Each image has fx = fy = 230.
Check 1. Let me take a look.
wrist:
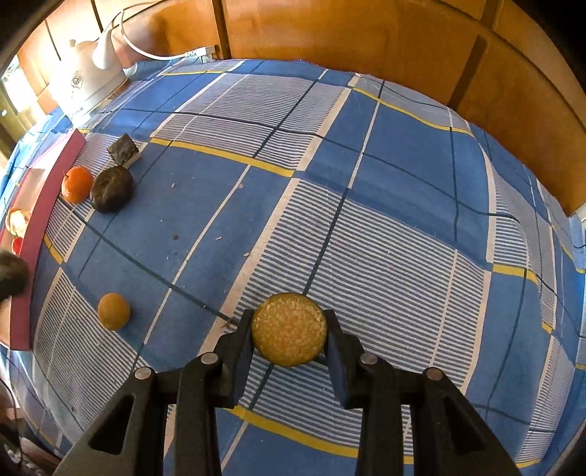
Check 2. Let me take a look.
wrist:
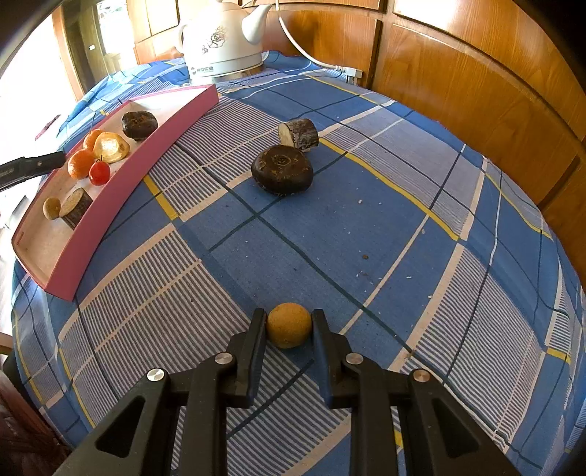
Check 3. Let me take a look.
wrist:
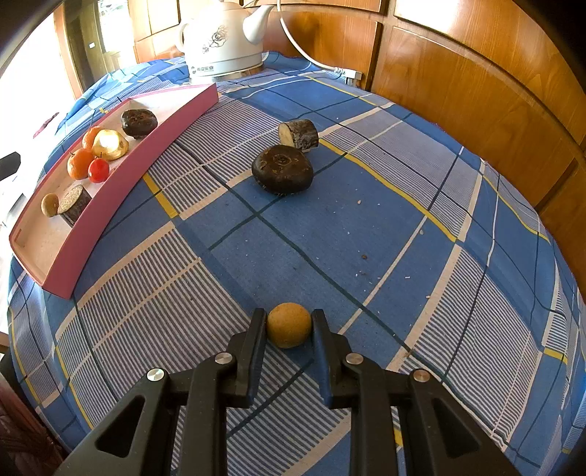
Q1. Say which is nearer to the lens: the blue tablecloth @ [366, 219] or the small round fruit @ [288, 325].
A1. The small round fruit.

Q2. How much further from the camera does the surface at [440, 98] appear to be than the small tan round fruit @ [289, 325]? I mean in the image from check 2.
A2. 5.0 in.

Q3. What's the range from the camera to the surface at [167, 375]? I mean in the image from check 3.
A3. 2.6 in.

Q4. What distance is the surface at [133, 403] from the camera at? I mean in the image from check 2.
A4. 1.9 in.

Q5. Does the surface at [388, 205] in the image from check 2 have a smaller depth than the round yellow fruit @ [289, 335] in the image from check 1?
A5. No.

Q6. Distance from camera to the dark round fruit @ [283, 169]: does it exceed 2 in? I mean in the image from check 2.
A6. Yes.

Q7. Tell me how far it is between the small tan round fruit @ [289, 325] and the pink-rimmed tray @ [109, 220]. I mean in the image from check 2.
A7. 6.6 in.

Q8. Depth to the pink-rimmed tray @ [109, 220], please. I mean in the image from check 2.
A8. 5.7 in.

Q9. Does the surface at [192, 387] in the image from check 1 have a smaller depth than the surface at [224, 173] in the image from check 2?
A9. Yes.

